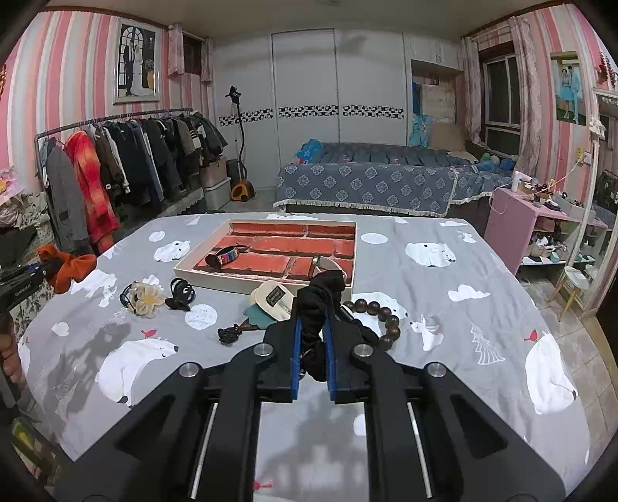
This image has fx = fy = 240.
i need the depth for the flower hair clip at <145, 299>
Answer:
Roughly 0.34 m from the viewpoint.
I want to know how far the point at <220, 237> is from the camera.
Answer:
The depth is 0.57 m.
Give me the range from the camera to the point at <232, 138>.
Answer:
I'd say 3.37 m.
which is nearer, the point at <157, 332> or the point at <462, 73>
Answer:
Closer: the point at <157, 332>
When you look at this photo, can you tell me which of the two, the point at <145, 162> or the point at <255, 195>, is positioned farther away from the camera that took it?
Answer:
the point at <255, 195>
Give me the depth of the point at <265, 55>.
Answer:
2.67 m from the camera.
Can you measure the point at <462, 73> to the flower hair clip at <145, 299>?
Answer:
My estimate is 4.23 m.
